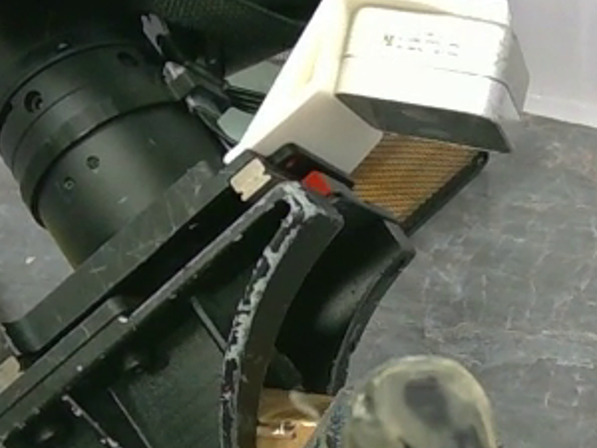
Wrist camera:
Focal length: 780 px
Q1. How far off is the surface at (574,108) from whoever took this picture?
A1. 623 mm

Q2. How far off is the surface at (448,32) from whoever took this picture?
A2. 188 mm

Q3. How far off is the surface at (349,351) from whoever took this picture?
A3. 250 mm

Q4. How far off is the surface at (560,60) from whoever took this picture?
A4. 624 mm

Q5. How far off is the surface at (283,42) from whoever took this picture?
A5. 270 mm

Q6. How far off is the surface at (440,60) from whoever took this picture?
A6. 187 mm

